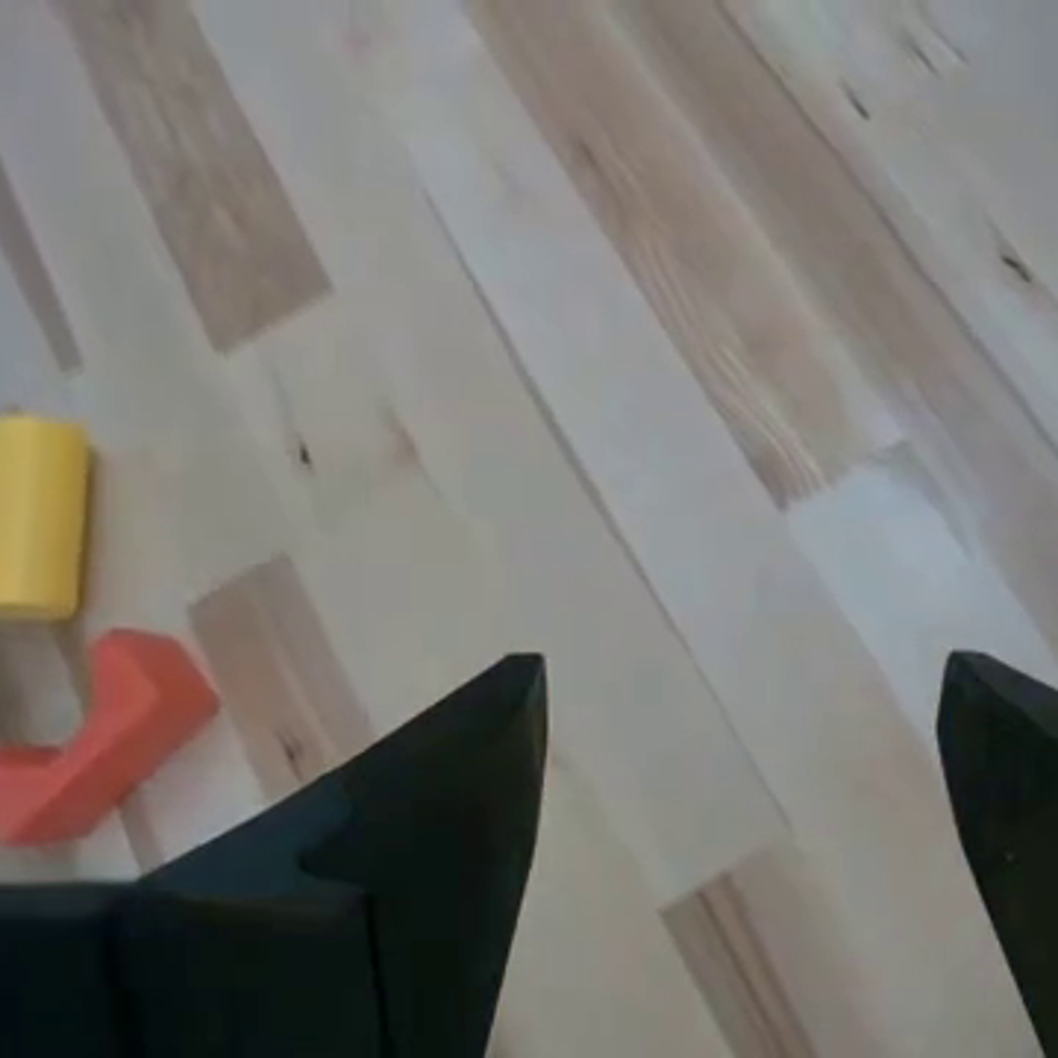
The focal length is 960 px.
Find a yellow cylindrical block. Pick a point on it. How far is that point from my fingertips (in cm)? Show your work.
Where the fingertips would meet: pixel (753, 698), depth ≈ 10.9 cm
Yellow cylindrical block: pixel (36, 459), depth ≈ 29.5 cm
Forward = object depth − fingertip depth = 29.5 − 10.9 = 18.6 cm
Right of the fingertips ≈ -20.4 cm
Down from the fingertips ≈ -4.2 cm
Distance = √(forward² + right² + down²) = √(18.6² + (-20.4)² + (-4.2)²) = 27.9 cm
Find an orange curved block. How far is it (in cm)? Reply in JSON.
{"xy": [42, 792], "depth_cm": 26.2}
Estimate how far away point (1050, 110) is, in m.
0.299
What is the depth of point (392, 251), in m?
0.321
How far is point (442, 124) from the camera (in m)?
0.330
